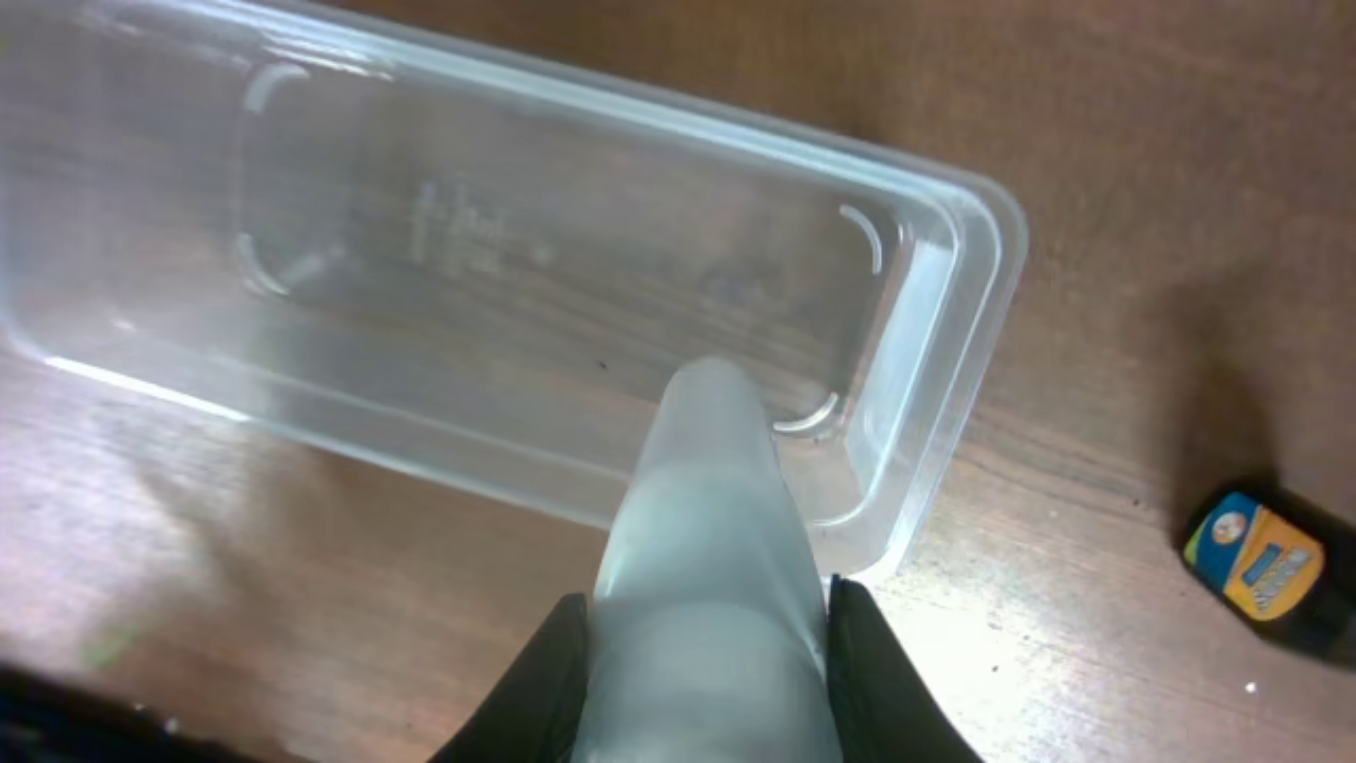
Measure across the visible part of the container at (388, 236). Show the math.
Actual size ~ 20.0 cm
Edge pixels: (424, 475), (529, 60)
Apparent size = sqrt((529 - 424)**2 + (475 - 60)**2) = 428 px
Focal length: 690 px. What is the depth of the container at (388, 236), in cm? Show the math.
Distance = focal length * actual size / apparent size = 690 * 20.0 / 428 = 32.2 cm
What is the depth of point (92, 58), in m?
0.31
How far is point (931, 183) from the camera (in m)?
0.28
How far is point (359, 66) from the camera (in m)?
0.29
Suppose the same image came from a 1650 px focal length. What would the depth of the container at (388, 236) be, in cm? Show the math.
Distance = focal length * actual size / apparent size = 1650 * 20.0 / 428 = 77.1 cm
